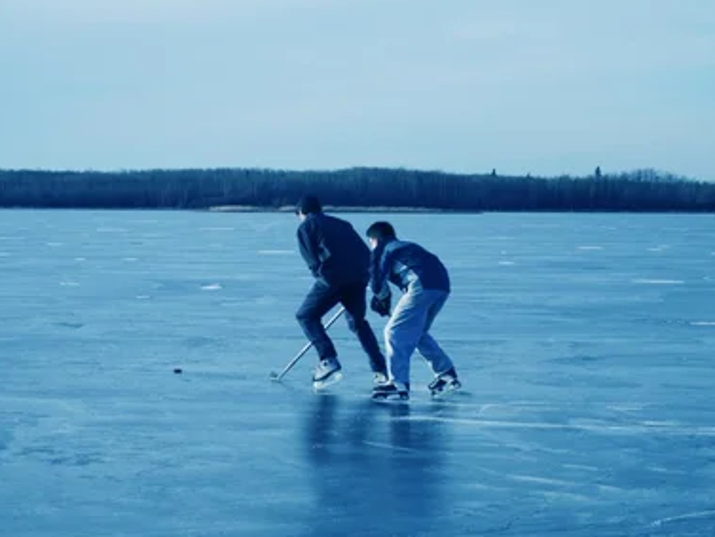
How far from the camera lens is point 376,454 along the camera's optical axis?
1008 centimetres

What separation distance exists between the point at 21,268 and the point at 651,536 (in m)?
27.6

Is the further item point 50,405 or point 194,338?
point 194,338

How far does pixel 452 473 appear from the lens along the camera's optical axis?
937cm

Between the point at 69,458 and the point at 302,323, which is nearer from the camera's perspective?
the point at 69,458

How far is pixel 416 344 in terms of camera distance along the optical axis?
13.2 metres

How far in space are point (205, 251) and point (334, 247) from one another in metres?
32.0

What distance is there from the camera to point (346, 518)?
8037 mm

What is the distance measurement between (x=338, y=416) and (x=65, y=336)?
22.4ft

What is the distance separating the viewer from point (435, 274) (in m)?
13.3

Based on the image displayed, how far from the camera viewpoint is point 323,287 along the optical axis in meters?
13.9

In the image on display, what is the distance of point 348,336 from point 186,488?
10.4m

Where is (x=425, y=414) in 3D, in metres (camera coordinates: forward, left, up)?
(12.00, -0.52, -1.12)

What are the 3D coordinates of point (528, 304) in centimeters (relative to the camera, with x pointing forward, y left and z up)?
(2373, -258, -54)

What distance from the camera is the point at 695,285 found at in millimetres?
29159

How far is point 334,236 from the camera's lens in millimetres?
13775

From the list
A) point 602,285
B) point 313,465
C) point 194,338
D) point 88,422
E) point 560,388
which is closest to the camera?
point 313,465

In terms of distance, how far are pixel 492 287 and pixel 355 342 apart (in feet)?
33.1

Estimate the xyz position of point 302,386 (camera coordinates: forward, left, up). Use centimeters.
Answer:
(1379, 48, -104)

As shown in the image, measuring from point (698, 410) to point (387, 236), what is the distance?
9.84 feet

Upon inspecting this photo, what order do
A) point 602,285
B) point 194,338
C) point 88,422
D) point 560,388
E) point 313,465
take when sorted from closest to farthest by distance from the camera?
point 313,465, point 88,422, point 560,388, point 194,338, point 602,285

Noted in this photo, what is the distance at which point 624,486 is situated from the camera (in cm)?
897

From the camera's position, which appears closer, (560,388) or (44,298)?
(560,388)
